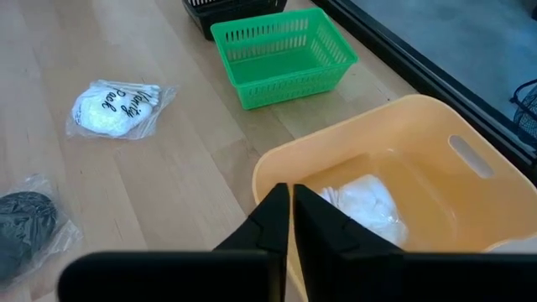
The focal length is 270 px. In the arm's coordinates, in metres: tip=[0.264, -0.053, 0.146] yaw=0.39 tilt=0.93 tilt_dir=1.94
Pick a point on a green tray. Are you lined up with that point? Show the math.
Green tray: pixel (288, 54)
Going straight down, the gripper lands at: (275, 267)
Error right in the picture ~ 0.024 m
Error up in the picture ~ 0.289 m
Picture right, in the arm's axes = (cos(yaw), sin(yaw)) = (cos(0.39), sin(0.39)) = (0.925, 0.380)
Picture up, in the arm's axes = (-sin(yaw), cos(yaw)) = (-0.380, 0.925)
Move = error right * picture right + error up * picture up = 0.024 * (0.925, 0.380) + 0.289 * (-0.380, 0.925) = (-0.088, 0.276) m
Goal = tip + move = (0.264, -0.053) + (-0.088, 0.276) = (0.176, 0.223) m
Distance to move = sqrt((-0.088)**2 + 0.276**2) = 0.290 m
Lined up (within 0.02 m)? 0.290 >= 0.02, so no
